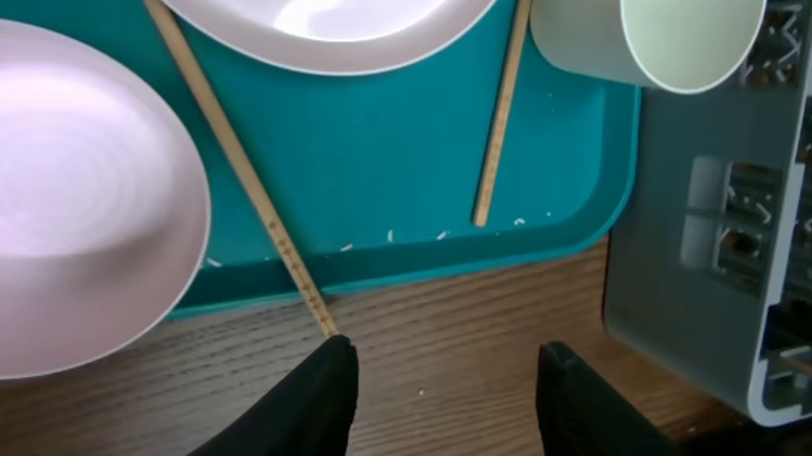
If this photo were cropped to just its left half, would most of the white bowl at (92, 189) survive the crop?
yes
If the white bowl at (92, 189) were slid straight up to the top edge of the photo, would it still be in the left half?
yes
